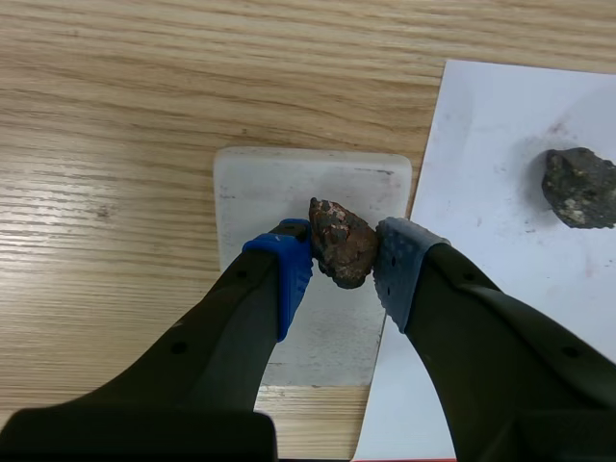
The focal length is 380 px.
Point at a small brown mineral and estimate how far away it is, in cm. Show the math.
Position in the image: (342, 243)
Edges: (311, 226), (372, 267)
Span in pixels = √((372 - 311)² + (267 - 226)²) = 73 px
Real span ≈ 2.5 cm
Depth = focal length · real span / span in pixels = 380 · 2.5 / 73 = 13.0 cm
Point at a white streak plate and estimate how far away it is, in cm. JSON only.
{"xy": [290, 192], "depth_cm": 11.7}
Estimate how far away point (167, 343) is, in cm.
7.8
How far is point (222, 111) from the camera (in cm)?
11.8
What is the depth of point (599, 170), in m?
0.117
